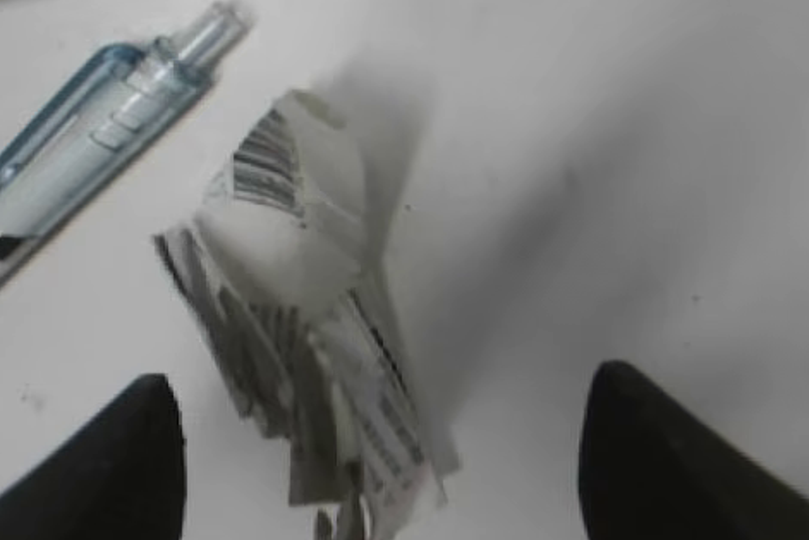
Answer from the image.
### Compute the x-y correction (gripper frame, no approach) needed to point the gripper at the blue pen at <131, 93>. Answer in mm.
It's 41 millimeters left and 40 millimeters up in the gripper's frame.

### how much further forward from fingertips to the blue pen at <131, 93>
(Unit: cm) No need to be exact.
Estimated 4 centimeters.

